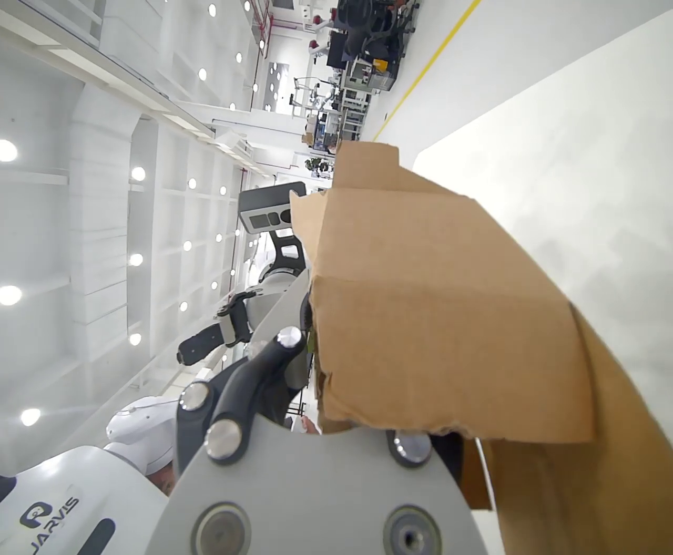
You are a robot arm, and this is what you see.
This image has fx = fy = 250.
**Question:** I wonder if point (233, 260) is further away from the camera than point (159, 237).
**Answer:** Yes

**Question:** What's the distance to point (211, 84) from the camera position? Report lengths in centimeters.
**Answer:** 526

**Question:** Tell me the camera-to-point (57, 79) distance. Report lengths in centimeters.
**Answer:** 296

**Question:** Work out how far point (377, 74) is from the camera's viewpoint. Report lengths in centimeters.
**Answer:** 345

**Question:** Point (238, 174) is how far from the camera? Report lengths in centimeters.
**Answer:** 742

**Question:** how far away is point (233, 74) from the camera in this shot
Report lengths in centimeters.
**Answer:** 589

